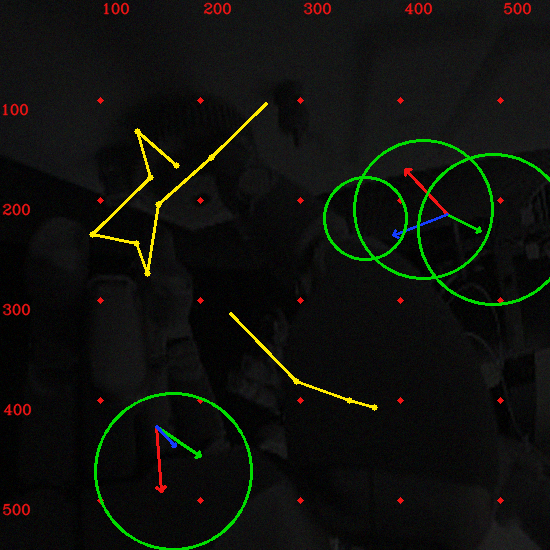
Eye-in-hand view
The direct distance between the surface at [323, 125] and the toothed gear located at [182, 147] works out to 0.078m.
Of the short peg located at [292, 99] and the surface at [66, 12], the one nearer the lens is the surface at [66, 12].
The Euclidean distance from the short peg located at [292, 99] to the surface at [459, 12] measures 0.073m.
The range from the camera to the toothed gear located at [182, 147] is 0.120m.
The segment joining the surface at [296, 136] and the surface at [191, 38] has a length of 0.053m.
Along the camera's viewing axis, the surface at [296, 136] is 0.119m out.
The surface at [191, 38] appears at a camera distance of 0.084m.
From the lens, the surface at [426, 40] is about 0.094m away.
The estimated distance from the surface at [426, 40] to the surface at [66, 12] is 0.122m.
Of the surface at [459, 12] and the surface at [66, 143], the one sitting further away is the surface at [66, 143].
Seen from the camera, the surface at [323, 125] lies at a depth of 0.155m.
